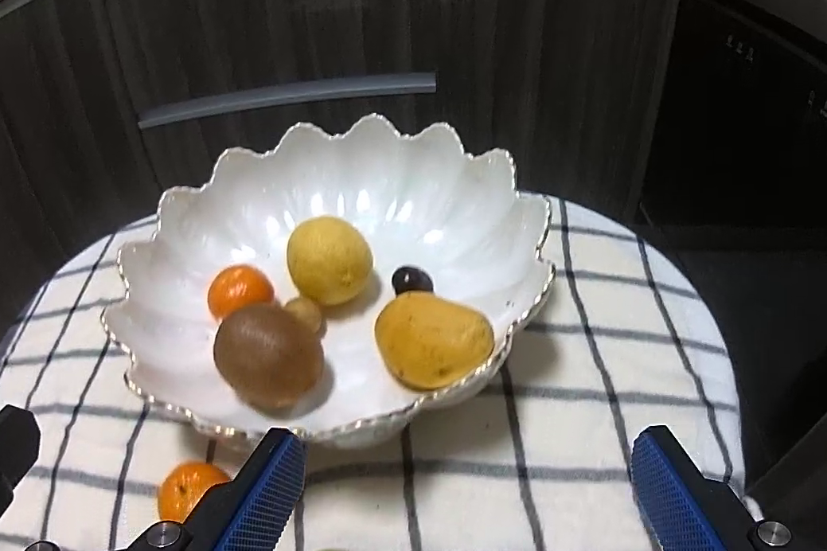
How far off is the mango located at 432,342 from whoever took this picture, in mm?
250
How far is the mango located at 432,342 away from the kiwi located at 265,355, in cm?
8.9
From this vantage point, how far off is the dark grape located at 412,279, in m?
0.309
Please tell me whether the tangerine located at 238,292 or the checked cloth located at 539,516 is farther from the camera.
tangerine
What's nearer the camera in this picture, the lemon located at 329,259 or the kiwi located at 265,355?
kiwi
